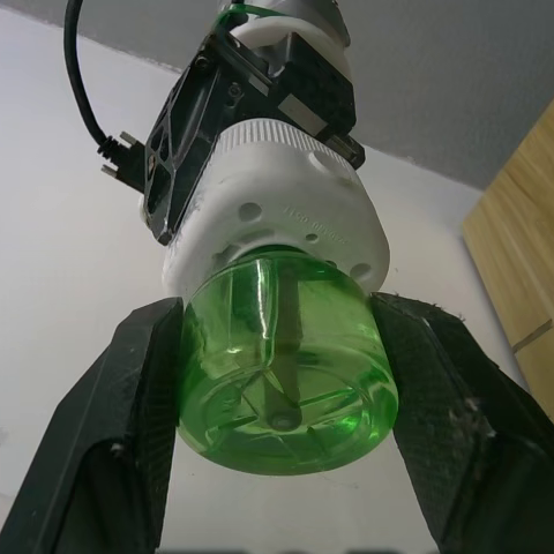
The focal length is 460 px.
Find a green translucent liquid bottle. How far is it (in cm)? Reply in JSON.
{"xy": [289, 392], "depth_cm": 8.2}
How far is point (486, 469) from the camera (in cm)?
6.1
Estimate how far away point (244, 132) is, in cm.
11.6
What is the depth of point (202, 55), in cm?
14.2
